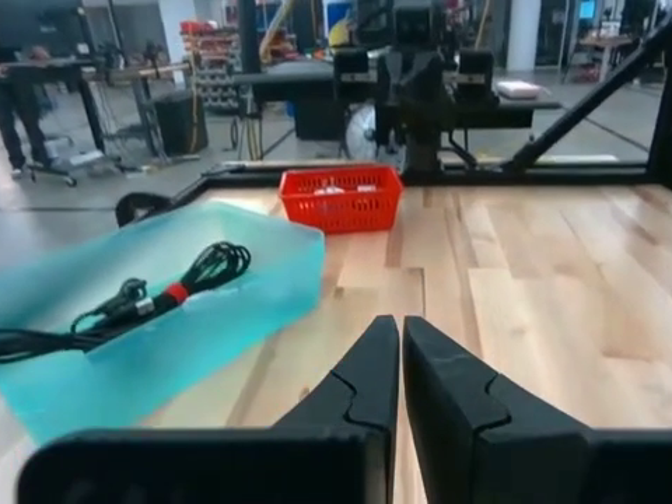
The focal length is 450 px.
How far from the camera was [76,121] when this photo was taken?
144.06 inches

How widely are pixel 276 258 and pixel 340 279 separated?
0.069 metres

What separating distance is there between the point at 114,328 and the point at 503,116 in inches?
36.51

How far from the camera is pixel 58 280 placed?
0.424 metres

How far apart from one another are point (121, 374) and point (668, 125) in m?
0.741

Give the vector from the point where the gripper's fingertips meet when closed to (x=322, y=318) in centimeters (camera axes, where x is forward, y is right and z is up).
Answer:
(29.4, -2.7, -3.9)

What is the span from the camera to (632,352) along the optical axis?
334 millimetres

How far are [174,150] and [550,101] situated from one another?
319.4cm

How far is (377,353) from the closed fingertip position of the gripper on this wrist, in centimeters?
2.8

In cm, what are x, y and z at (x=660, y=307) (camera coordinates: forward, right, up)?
(38.2, 28.6, -4.9)

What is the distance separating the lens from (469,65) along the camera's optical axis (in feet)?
1.686

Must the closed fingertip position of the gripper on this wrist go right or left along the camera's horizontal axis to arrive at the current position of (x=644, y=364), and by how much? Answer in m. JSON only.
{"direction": "right", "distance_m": 0.213}

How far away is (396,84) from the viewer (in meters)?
0.496

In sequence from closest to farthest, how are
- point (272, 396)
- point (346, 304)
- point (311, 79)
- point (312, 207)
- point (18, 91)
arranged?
point (272, 396) → point (346, 304) → point (312, 207) → point (311, 79) → point (18, 91)

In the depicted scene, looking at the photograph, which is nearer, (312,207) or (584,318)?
(584,318)

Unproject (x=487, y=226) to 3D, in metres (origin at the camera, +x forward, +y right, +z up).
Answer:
(0.561, 0.191, 0.033)

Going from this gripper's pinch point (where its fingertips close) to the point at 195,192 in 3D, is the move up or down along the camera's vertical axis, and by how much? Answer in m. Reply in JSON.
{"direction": "up", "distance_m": 0.117}

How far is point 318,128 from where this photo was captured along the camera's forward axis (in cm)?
338.7

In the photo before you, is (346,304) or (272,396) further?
(346,304)

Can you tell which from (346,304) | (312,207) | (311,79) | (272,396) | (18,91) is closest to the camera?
(272,396)

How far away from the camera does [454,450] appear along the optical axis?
65mm

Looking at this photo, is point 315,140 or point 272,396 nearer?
point 272,396

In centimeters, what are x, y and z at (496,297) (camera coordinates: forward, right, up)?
(41.4, 14.9, -4.2)

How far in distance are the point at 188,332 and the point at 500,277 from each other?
0.296m

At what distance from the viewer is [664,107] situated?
62.1 cm

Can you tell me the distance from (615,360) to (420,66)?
1.161ft

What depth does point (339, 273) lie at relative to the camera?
47.8cm
